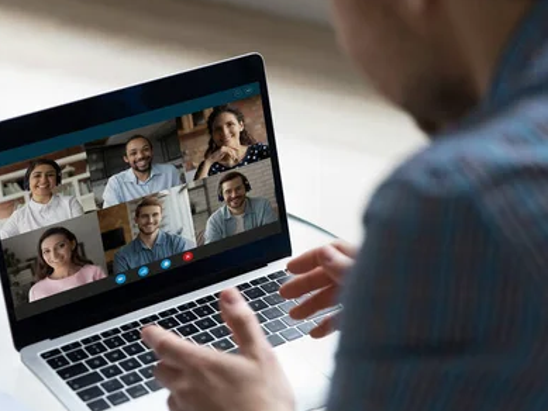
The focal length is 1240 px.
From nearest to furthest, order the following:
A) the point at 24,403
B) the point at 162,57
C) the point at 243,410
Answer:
the point at 243,410, the point at 24,403, the point at 162,57

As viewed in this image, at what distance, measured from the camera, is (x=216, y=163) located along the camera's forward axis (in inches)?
53.4

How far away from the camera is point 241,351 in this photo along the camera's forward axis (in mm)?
1041

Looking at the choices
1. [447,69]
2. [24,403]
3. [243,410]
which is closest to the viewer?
[447,69]

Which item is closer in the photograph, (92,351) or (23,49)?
(92,351)

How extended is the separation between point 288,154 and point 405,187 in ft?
6.76

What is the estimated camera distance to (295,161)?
2.68 meters

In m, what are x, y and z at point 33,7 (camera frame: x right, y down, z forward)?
(-0.66, -0.54, 3.37)

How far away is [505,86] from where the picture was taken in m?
0.69

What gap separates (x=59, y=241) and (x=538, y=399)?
72 centimetres

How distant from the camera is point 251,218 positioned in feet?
4.55

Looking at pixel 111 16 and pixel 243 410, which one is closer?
pixel 243 410

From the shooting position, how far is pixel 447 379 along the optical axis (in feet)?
2.19

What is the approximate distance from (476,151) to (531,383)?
127 millimetres

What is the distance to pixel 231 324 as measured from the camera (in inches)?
41.3

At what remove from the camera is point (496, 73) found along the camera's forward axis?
699 millimetres

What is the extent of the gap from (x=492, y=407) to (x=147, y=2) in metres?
2.84

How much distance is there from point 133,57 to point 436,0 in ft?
8.03

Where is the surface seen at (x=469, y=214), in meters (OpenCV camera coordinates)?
(0.10, 0.00, 0.63)

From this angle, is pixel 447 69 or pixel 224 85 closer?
pixel 447 69

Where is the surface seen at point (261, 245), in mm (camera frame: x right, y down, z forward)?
(-14, 45, 1397)

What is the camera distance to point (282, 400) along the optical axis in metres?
1.00

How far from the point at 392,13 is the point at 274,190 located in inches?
26.0
